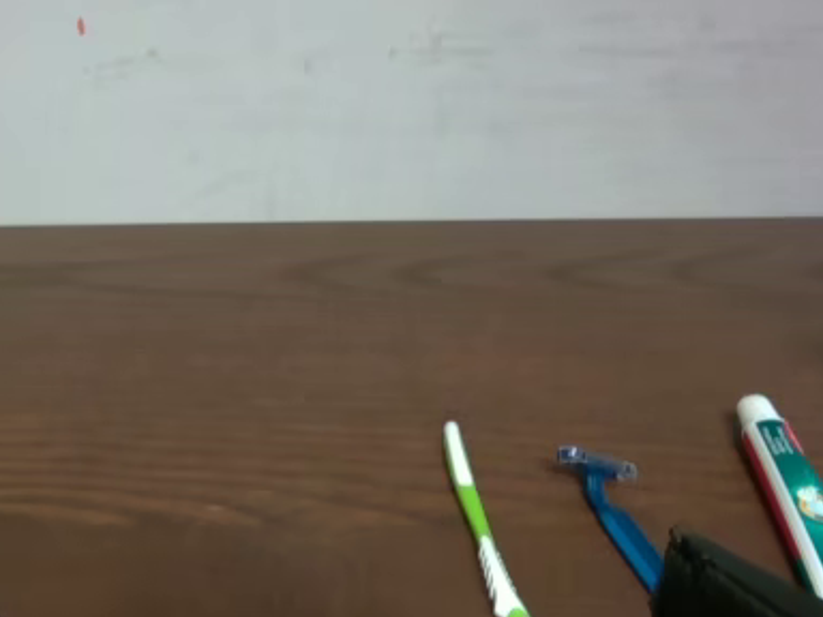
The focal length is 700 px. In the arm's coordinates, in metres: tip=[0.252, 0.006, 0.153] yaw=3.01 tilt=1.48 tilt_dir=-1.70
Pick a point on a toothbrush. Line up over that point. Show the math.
Toothbrush: at (511, 613)
Where the gripper would land: below the image
Gap right in the image ~ 0.078 m
Gap up in the image ~ 0.108 m
Image right, in the arm's axes = (cos(yaw), sin(yaw)) = (cos(3.01), sin(3.01)) = (-0.991, 0.131)
Image up, in the arm's axes = (-sin(yaw), cos(yaw)) = (-0.131, -0.991)
Move = gap right * image right + gap up * image up = 0.078 * (-0.991, 0.131) + 0.108 * (-0.131, -0.991) = (-0.091, -0.097) m
New position = tip + move = (0.252, 0.006) + (-0.091, -0.097) = (0.161, -0.091) m
Distance to move = sqrt((-0.091)**2 + (-0.097)**2) = 0.133 m
Already lined up (within 0.02 m)? 0.133 >= 0.02, so no
